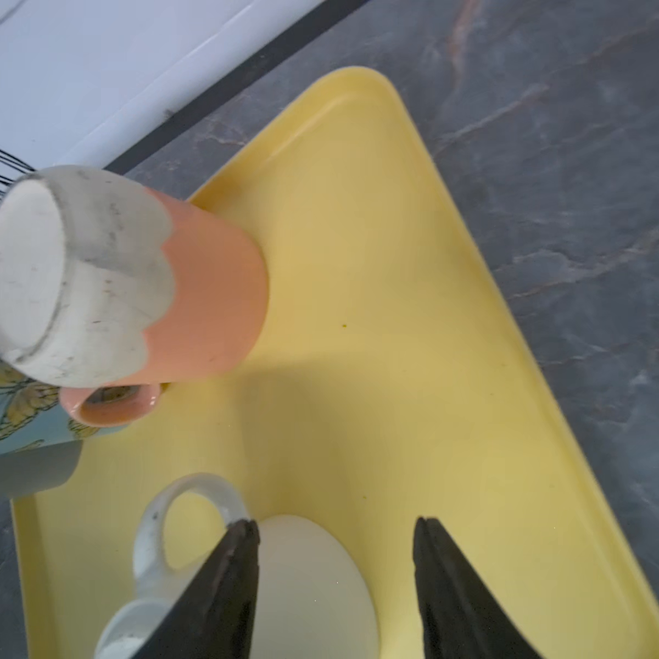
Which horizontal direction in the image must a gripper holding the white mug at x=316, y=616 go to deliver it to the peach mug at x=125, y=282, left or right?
left
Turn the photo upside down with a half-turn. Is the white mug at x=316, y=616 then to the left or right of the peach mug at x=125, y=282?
left
